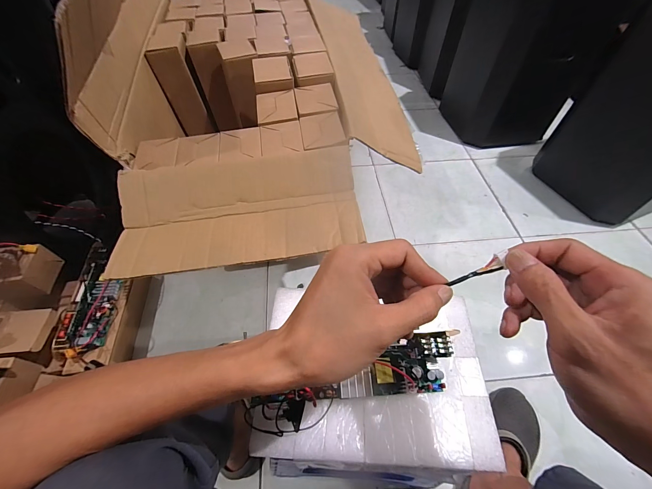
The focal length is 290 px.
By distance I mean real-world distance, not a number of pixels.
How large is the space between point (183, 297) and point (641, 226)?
1419 mm

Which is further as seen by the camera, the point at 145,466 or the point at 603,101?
the point at 603,101

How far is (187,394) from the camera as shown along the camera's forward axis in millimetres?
185

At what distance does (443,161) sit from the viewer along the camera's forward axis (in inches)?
44.05

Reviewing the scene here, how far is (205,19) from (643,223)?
56.57 inches

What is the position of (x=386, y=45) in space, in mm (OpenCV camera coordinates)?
(373, -1223, 1763)

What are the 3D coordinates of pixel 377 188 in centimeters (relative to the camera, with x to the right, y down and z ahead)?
(18.6, -20.4, 103.7)

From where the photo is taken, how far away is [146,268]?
0.421m

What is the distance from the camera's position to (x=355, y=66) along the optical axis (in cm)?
70.1

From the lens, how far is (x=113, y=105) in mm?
500

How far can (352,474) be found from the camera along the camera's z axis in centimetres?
54.9

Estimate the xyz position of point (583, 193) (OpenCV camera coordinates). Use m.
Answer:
(0.859, -0.171, 0.957)

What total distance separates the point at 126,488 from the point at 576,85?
152.2 centimetres

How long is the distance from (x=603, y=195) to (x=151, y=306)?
1.396m

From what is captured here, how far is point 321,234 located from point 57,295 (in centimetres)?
70.3

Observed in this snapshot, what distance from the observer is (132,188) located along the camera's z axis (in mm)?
472

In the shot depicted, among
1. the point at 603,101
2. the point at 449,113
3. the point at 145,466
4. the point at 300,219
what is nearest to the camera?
the point at 145,466

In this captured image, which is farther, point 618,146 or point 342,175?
point 618,146

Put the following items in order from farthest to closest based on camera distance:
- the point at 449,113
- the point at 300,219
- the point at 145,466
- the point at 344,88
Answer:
1. the point at 449,113
2. the point at 344,88
3. the point at 300,219
4. the point at 145,466

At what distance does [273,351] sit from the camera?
0.601 feet

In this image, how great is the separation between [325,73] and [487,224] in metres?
0.677

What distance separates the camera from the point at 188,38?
685 mm

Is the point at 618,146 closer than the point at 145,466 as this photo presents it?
No
